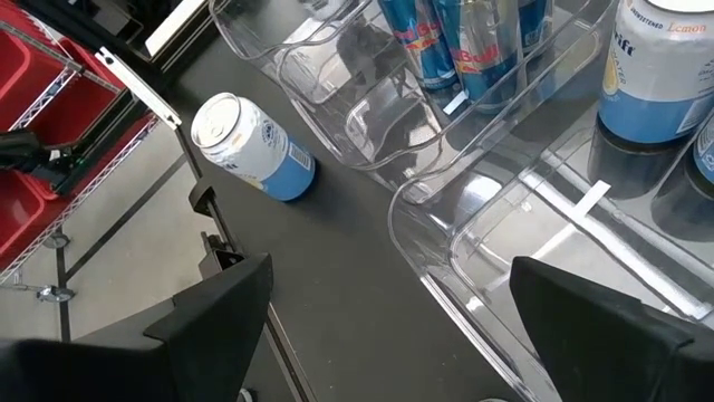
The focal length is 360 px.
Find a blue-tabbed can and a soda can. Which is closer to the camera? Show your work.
Blue-tabbed can: pixel (480, 21), depth ≈ 24.0 cm
Soda can: pixel (243, 143), depth ≈ 31.0 cm
Compare the depths: 24.0 < 31.0
Answer: blue-tabbed can
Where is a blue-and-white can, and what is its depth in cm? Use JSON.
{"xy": [658, 83], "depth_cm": 20.6}
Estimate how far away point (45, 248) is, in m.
2.379
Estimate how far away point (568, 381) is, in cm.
8.2
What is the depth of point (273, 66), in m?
0.506
